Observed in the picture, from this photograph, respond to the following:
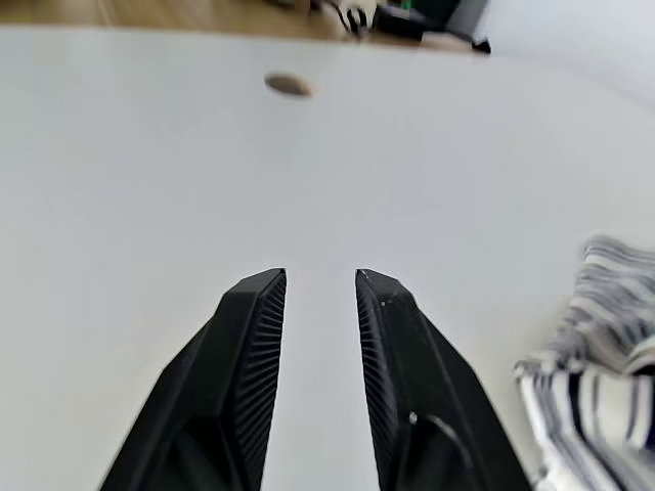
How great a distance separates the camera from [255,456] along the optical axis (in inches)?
2.46

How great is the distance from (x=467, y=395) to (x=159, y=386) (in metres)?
0.058

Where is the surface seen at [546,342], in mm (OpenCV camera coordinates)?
(121, 45, 173)

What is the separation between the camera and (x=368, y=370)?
7.0 centimetres

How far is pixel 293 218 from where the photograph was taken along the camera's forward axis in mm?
213

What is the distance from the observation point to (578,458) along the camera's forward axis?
0.127m

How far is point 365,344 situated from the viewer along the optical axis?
72 mm

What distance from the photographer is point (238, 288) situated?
7.6 centimetres

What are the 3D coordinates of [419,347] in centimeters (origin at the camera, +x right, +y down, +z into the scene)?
(1.8, 1.7, 6.1)

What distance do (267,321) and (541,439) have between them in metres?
0.134

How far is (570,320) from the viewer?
0.622ft

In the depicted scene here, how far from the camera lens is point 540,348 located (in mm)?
169

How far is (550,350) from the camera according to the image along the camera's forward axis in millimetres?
168

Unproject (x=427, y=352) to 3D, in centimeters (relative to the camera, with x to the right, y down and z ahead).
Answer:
(1.9, 1.8, 6.1)

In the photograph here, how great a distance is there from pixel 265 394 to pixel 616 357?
0.680 ft
